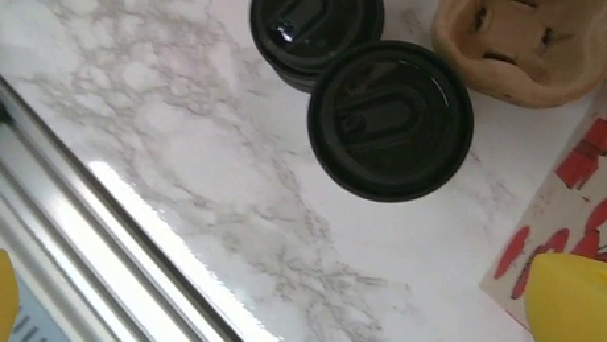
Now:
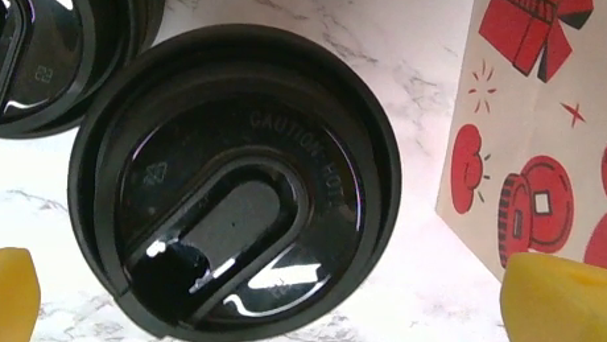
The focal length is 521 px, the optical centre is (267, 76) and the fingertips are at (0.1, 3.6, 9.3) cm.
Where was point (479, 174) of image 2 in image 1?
[518, 252]
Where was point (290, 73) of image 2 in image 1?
[439, 74]
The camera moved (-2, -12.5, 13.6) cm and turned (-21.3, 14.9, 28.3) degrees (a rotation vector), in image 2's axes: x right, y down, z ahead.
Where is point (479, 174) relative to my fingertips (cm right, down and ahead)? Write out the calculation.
Same point in image 1: (518, 252)
Lens distortion: small
With the camera's turn undone = (518, 252) rotated by (21.3, -14.9, -28.3) degrees = (370, -41)
Shift in y = -41 - 174 = -215 px
Pixels from centre = -41 - 76 = -117 px
Depth = (focal length × move down - pixels from centre × move ahead) / shift = (521 × (-12.5) - (-117) × 13.6) / (-215) = (-6512.5 - (-1591.2)) / (-215) = -4921.3 / (-215) = 22.9 cm
Right of the camera = (x - centre x) × depth / focal length = (479 - 267) × 22.9 / 521 = 9.3 cm
Down from the camera = (y - centre y) × depth / focal length = (174 - 76) × 22.9 / 521 = 4.3 cm
From the fingertips = (right, down, depth) - fingertips = (9.3, 4.3, 22.9) - (0.1, 3.6, 9.3) = (9.2, 0.7, 13.6) cm
Between the fingers? no
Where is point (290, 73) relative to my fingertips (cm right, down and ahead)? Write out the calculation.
Same point in image 1: (439, 74)
Lens distortion: small
With the camera's turn undone = (439, 74) rotated by (21.3, -14.9, -28.3) degrees = (239, -172)
Shift in y = -172 - 73 = -245 px
Pixels from centre = -172 - 76 = -248 px
Depth = (focal length × move down - pixels from centre × move ahead) / shift = (521 × (-12.5) - (-248) × 13.6) / (-245) = (-6512.5 - (-3372.8)) / (-245) = -3139.7 / (-245) = 12.8 cm
Right of the camera = (x - centre x) × depth / focal length = (290 - 267) × 12.8 / 521 = 0.6 cm
Down from the camera = (y - centre y) × depth / focal length = (73 - 76) × 12.8 / 521 = -0.1 cm
From the fingertips = (right, down, depth) - fingertips = (0.6, -0.1, 12.8) - (0.1, 3.6, 9.3) = (0.5, -3.7, 3.5) cm
Between the fingers? no
